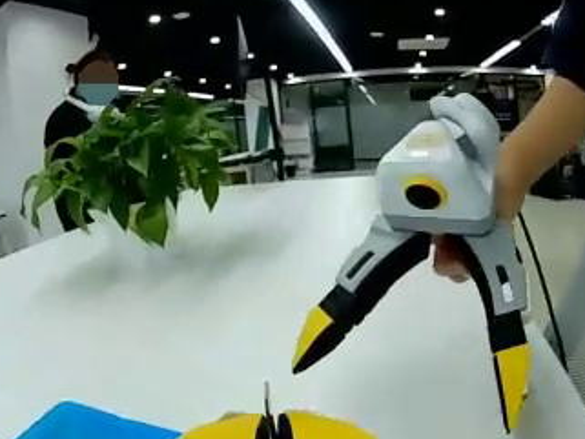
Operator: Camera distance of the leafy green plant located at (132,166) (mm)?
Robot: 566
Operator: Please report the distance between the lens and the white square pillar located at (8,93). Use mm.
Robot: 2331
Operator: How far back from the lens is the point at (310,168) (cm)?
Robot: 574.3
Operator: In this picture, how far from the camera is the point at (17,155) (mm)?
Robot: 2412
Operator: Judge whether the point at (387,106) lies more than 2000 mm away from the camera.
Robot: yes
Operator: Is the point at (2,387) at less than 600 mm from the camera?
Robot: yes
